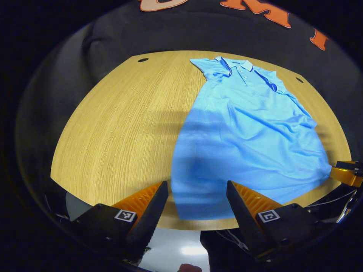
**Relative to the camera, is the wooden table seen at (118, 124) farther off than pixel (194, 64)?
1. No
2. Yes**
1

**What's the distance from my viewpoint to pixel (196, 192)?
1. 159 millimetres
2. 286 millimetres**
1

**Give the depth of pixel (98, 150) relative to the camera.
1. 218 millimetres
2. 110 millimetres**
1

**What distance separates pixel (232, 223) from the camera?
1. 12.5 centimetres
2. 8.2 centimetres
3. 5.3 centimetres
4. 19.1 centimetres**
1

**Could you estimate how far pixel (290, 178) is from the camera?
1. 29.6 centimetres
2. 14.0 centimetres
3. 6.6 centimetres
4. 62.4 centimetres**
2

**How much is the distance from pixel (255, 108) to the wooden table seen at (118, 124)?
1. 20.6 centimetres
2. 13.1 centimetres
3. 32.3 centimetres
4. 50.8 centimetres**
3

